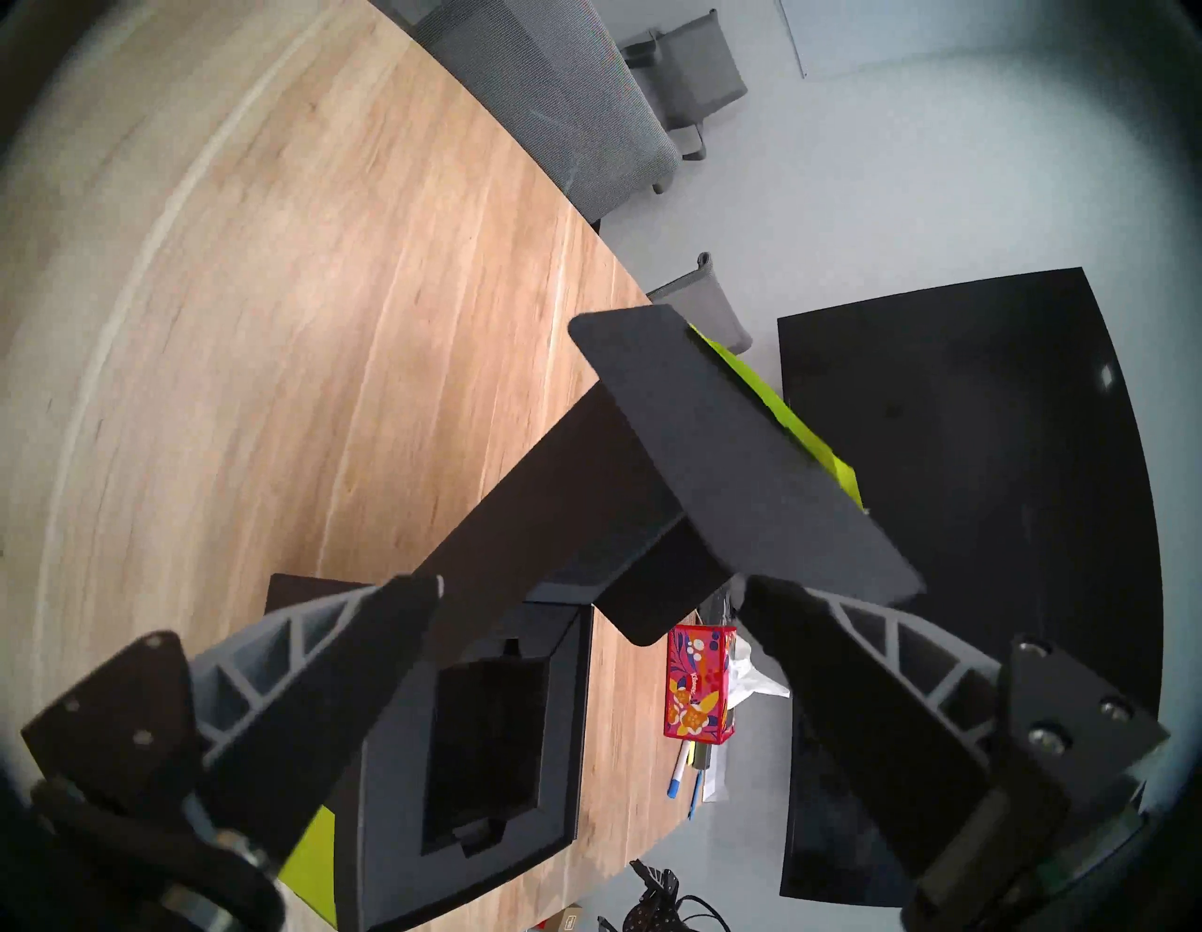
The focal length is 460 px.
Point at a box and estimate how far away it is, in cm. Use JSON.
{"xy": [698, 648], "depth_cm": 91.8}
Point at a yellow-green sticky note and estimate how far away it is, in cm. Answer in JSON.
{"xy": [306, 875], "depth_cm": 21.1}
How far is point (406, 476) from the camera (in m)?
0.438
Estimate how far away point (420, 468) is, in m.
0.453
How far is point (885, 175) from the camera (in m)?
1.502
